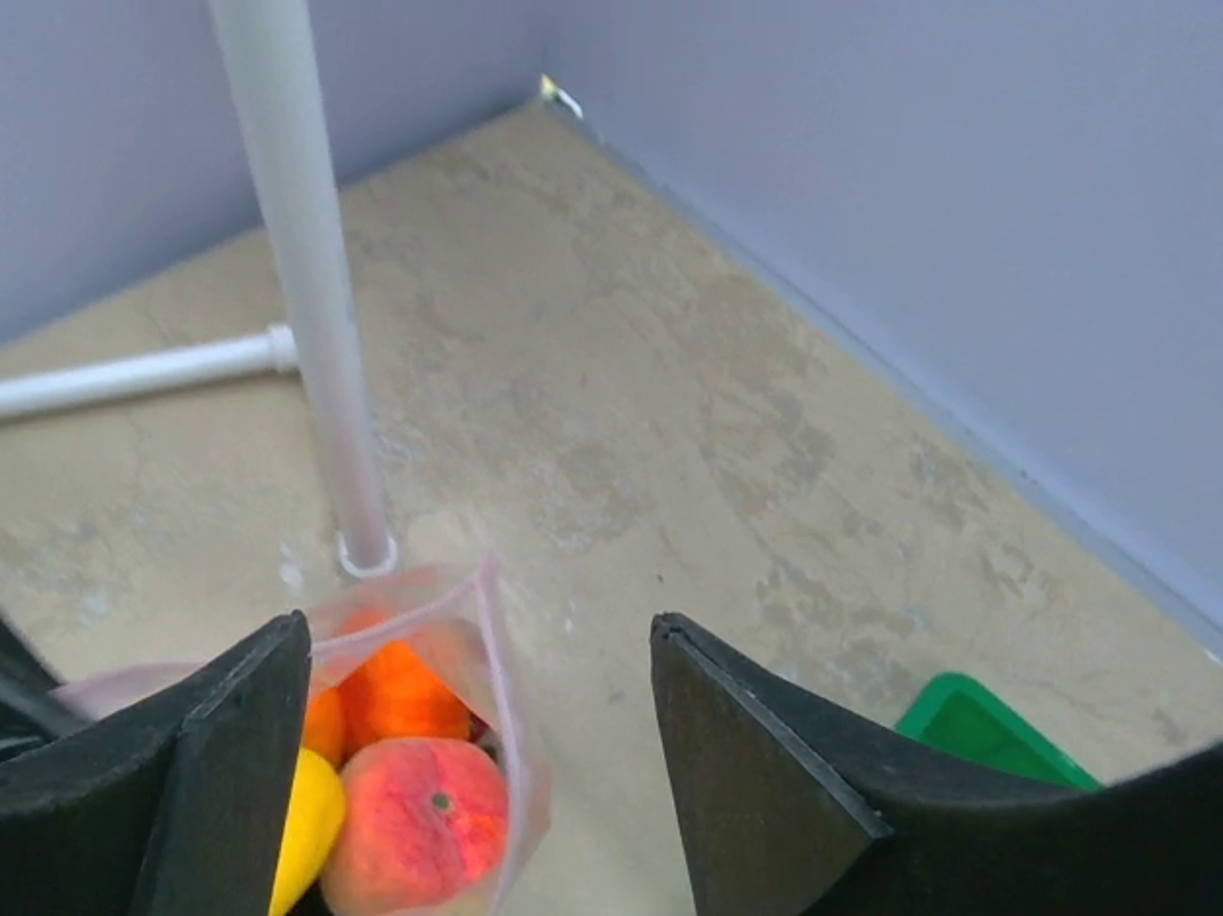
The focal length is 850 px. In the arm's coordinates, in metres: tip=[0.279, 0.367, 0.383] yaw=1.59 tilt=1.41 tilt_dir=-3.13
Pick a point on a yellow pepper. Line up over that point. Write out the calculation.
Yellow pepper: at (319, 791)
Where the gripper would land: (462, 848)
Error right in the picture ≈ -0.052 m
Error up in the picture ≈ 0.013 m
Picture right, in the arm's axes = (cos(yaw), sin(yaw)) = (cos(1.59), sin(1.59)) = (-0.019, 1.000)
Picture up, in the arm's axes = (-sin(yaw), cos(yaw)) = (-1.000, -0.019)
Move = error right · picture right + error up · picture up = -0.052 · (-0.019, 1.000) + 0.013 · (-1.000, -0.019) = (-0.012, -0.052) m
Target = tip + move = (0.279, 0.367) + (-0.012, -0.052) = (0.267, 0.315) m
Length of the move = √((-0.012)² + (-0.052)²) = 0.053 m
Already lined up (within 0.02 m)? 0.053 ≥ 0.02, so no
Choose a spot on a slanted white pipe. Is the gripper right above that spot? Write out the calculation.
Slanted white pipe: at (323, 319)
Where the gripper would land: (462, 848)
Error right in the picture ≈ -0.057 m
Error up in the picture ≈ 0.162 m
Picture right, in the arm's axes = (cos(yaw), sin(yaw)) = (cos(1.59), sin(1.59)) = (-0.019, 1.000)
Picture up, in the arm's axes = (-sin(yaw), cos(yaw)) = (-1.000, -0.019)
Move = error right · picture right + error up · picture up = -0.057 · (-0.019, 1.000) + 0.162 · (-1.000, -0.019) = (-0.161, -0.060) m
Target = tip + move = (0.279, 0.367) + (-0.161, -0.060) = (0.118, 0.307) m
Length of the move = √((-0.161)² + (-0.060)²) = 0.172 m
Lined up (within 0.02 m)? 0.172 ≥ 0.02, so no
